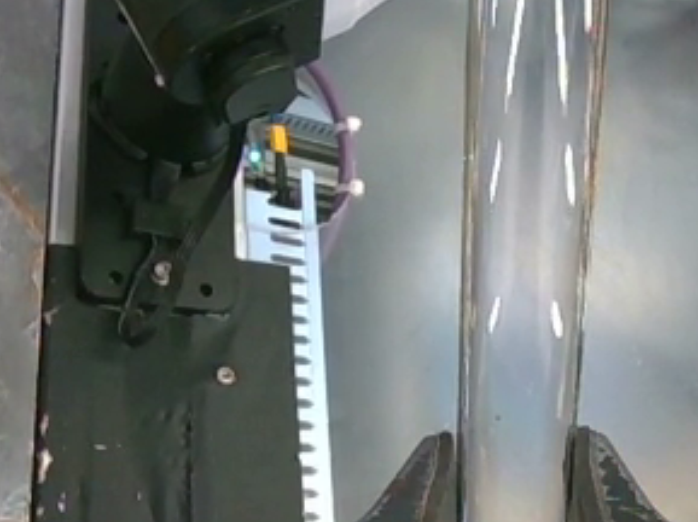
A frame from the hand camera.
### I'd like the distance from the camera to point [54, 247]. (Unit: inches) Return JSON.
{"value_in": 17.5}

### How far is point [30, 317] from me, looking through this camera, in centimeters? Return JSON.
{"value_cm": 42.7}

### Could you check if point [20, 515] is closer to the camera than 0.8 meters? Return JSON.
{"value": true}

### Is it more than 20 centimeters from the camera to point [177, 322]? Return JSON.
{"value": true}

